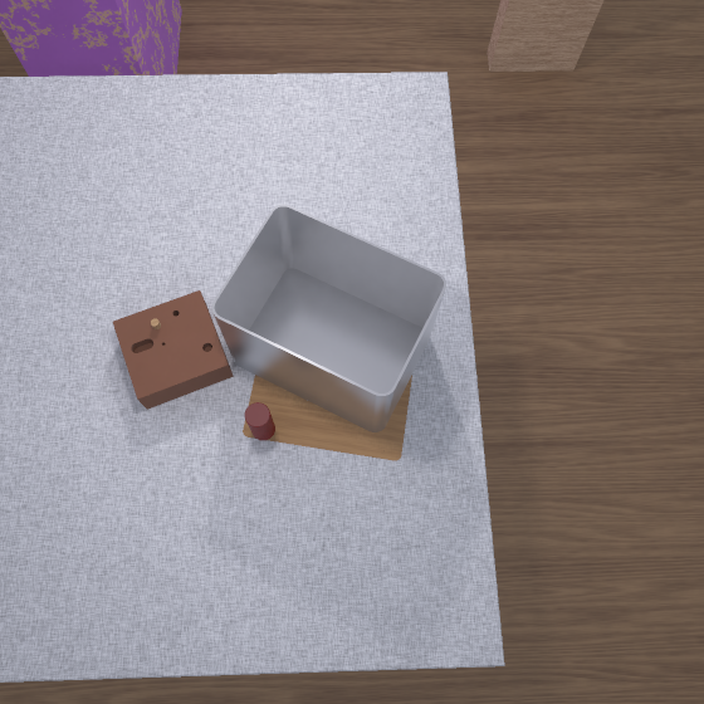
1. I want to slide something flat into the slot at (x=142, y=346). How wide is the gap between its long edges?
0.018 m.
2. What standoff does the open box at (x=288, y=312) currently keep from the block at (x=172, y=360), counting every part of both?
0.009 m.
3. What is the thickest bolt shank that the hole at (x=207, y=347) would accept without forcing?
0.015 m.
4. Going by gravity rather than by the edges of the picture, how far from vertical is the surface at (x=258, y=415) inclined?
90 deg.
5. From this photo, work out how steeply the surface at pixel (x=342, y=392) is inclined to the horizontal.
90 deg.
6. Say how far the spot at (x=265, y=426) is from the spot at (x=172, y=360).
0.187 m.
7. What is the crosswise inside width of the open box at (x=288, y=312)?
0.195 m.
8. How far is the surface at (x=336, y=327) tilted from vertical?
90 deg.
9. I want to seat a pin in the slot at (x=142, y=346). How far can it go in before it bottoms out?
0.017 m.
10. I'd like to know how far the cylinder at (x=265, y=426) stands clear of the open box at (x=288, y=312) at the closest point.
0.054 m.
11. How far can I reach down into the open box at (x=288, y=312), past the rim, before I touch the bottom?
0.194 m.
